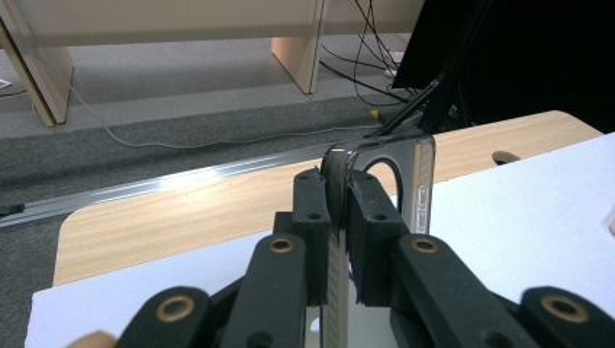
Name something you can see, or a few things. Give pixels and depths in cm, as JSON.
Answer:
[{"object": "case", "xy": [405, 180], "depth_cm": 13.2}]

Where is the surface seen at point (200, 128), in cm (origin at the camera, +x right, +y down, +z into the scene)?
(-48.3, -20.9, 144.8)

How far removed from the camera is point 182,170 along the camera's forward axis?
4.091ft

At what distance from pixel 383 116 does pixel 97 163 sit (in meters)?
1.353

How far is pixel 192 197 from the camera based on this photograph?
1.080 feet

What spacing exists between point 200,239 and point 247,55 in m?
1.969

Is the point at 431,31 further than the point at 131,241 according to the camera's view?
Yes

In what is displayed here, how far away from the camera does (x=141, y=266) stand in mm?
250

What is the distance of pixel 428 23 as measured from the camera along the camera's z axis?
1.318 metres

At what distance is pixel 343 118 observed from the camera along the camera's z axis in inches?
65.32

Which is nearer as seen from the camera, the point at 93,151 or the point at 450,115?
the point at 93,151

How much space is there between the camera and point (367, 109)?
1745mm

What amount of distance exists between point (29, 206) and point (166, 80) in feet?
3.096

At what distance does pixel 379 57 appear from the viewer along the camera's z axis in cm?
223.1

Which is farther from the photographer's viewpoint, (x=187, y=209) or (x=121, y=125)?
(x=121, y=125)

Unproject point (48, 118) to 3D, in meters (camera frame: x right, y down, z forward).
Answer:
(-1.083, -0.234, 1.312)

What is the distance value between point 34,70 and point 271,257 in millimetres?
1570

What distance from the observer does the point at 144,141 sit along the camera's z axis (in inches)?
52.86
